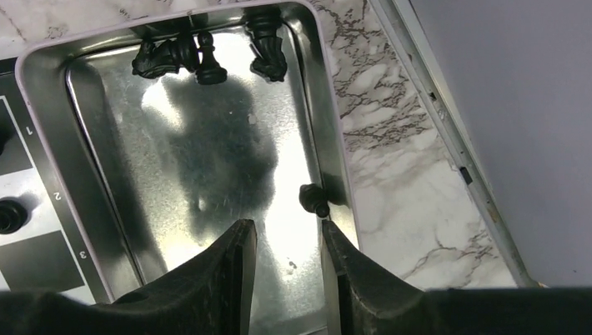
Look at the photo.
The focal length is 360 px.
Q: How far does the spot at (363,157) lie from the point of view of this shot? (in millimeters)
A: About 219 millimeters.
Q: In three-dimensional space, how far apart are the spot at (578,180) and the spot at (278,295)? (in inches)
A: About 7.6 inches.
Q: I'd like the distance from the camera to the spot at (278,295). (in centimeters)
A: About 22.2 centimeters.
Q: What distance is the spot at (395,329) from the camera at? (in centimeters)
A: About 4.2 centimeters.
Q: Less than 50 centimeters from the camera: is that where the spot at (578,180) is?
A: Yes.
